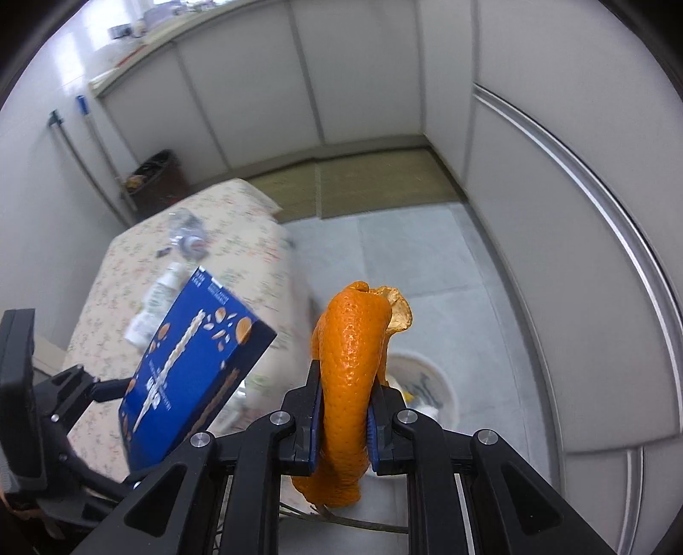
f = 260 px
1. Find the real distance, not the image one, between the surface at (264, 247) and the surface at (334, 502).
My estimate is 37.5 cm.
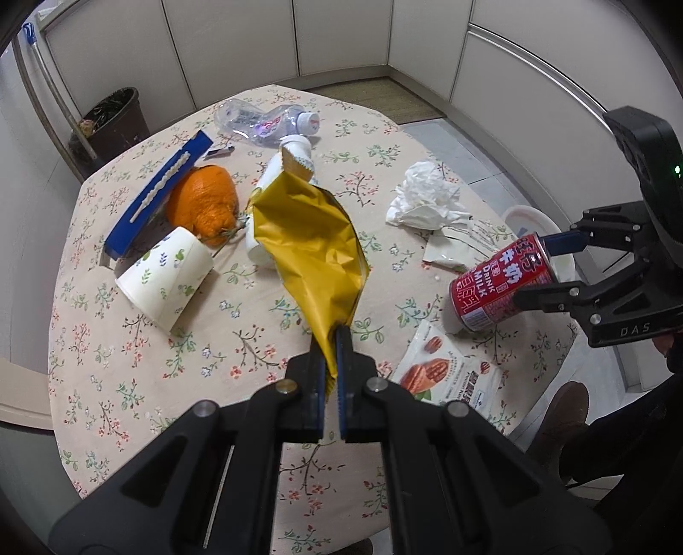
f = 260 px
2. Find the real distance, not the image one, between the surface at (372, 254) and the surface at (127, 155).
My estimate is 46.1 cm.
